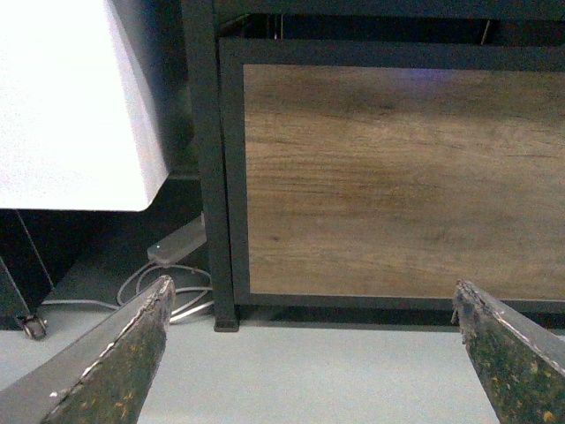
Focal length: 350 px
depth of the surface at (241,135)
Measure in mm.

470

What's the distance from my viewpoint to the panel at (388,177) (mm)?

496

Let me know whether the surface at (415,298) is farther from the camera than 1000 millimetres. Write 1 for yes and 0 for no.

0

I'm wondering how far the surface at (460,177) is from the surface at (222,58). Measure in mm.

358

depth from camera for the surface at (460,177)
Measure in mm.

494

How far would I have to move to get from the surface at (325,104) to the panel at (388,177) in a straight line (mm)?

139

